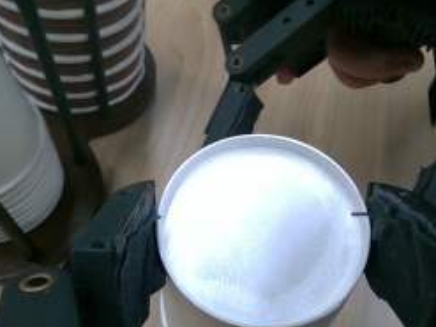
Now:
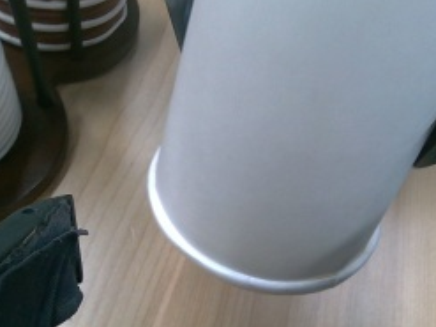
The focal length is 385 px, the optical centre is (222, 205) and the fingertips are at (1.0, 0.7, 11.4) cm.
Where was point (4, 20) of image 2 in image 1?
[42, 93]
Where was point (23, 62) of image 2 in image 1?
[60, 125]
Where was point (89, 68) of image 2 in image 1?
[115, 122]
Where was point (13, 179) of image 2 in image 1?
[60, 231]
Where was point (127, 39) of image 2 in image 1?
[147, 93]
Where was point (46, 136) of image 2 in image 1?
[85, 191]
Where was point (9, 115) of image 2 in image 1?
[54, 178]
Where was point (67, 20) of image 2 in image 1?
[95, 87]
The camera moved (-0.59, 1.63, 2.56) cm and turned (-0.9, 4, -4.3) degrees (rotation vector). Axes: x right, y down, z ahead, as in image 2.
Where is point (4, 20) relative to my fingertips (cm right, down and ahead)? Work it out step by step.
Same point in image 1: (42, 93)
Lens distortion: small
Without the rotation = (42, 93) rotated by (0.9, -4, 4.3) degrees = (17, 68)
Parallax in y = 68 − 20 = 48 px
Pixels from centre = 68 − 205 = -137 px
Depth = (focal length × move down − pixels from centre × move ahead) / parallax = (385 × 1.63 − (-137) × 2.56) / 48 = (627.55 − (-350.72)) / 48 = 978.27 / 48 = 20.4 cm
Right of the camera ≈ -11.7 cm
Down from the camera ≈ -9.9 cm
From the fingertips = (right, down, depth) − fingertips = (-11.7, -9.9, 20.4) − (1.0, 0.7, 11.4) = (-12.7, -10.6, 9.0) cm
Between the fingers? no
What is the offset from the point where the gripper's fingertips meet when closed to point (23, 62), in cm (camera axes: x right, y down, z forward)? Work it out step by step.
Same point in image 1: (60, 125)
Lens distortion: small
Without the rotation = (60, 125) rotated by (0.9, -4, 4.3) degrees = (34, 103)
Parallax in y = 103 − 62 = 41 px
Pixels from centre = 103 − 205 = -102 px
Depth = (focal length × move down − pixels from centre × move ahead) / parallax = (385 × 1.63 − (-102) × 2.56) / 41 = (627.55 − (-261.12)) / 41 = 888.67 / 41 = 21.7 cm
Right of the camera = (x − centre x) × depth / focal length = (23 − 222) × 21.7 / 385 = -11.2 cm
Down from the camera = (y − centre y) × depth / focal length = (62 − 205) × 21.7 / 385 = -8.1 cm
From the fingertips = (right, down, depth) − fingertips = (-11.2, -8.1, 21.7) − (1.0, 0.7, 11.4) = (-12.2, -8.8, 10.3) cm
Between the fingers? no
